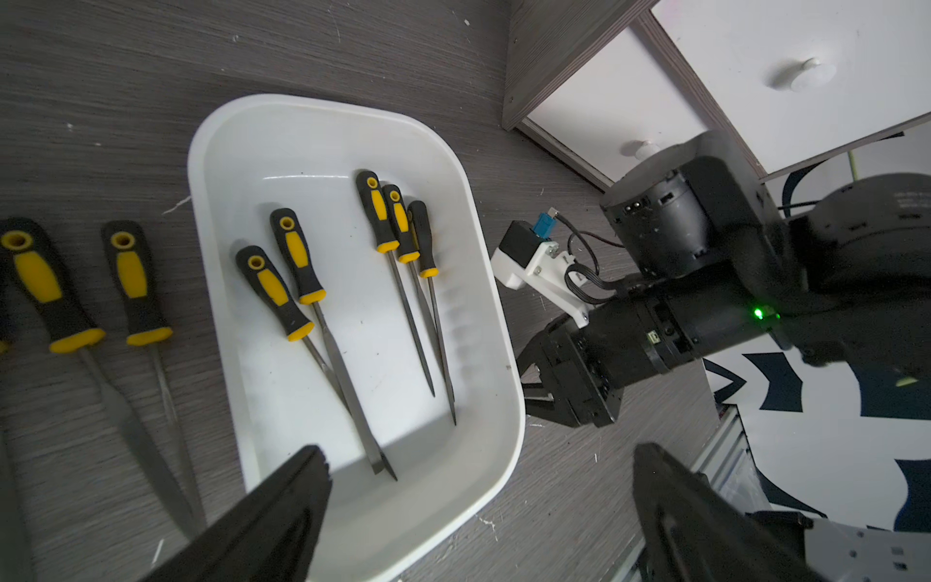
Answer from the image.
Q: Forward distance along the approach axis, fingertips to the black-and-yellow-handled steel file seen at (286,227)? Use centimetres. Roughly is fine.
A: about 14 cm
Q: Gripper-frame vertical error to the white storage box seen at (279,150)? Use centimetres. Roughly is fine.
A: up: 6 cm
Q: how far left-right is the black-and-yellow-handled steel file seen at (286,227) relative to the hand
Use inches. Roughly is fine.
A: left: 5 in
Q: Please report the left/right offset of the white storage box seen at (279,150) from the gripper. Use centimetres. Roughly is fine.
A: left: 12 cm
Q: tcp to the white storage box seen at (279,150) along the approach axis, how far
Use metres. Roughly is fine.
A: about 0.16 m
